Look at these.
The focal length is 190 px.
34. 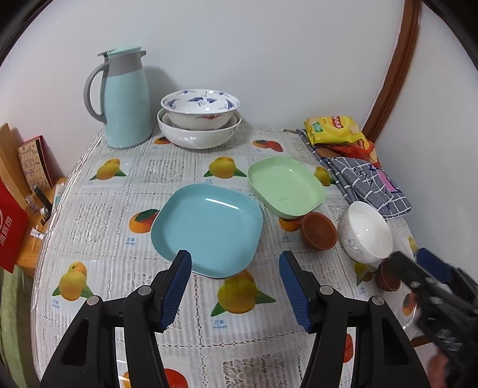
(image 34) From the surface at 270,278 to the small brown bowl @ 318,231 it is 11.9 cm.
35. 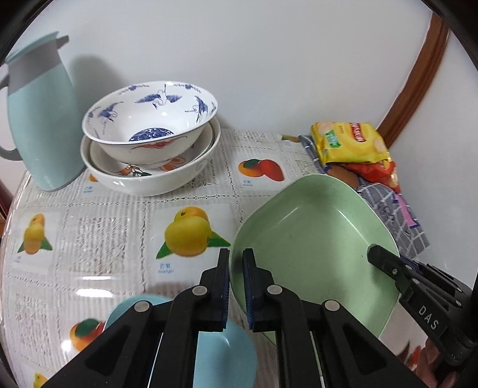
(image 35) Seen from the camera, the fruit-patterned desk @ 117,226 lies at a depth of 19.2 cm.
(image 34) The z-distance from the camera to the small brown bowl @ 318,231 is 29.3 cm.
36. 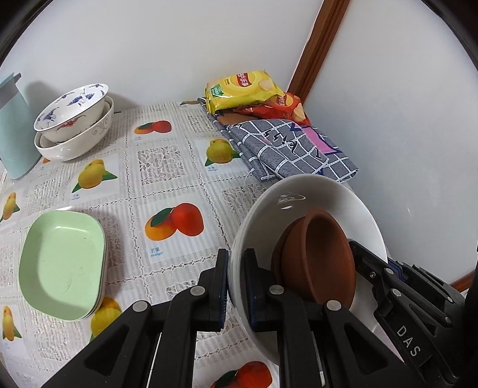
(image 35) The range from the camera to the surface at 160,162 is 19.3 cm.
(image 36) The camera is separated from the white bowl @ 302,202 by 12.3 cm.
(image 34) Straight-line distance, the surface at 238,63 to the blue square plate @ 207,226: 43.3 cm.
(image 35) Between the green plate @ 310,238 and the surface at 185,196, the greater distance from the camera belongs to the surface at 185,196.
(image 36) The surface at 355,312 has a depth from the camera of 9.8 cm.
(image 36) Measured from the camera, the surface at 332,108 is 51.9 cm away.
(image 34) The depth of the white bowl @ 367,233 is 30.7 cm.
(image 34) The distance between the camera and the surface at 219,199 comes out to 29.6 cm.
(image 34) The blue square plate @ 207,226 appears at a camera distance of 27.1 cm.
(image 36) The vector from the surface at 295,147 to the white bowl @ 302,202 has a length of 29.2 cm.
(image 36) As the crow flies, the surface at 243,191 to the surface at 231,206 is 3.8 cm.
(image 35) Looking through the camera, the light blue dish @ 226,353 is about 12.7 cm away.
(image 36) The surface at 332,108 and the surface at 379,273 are 58.5 cm apart.
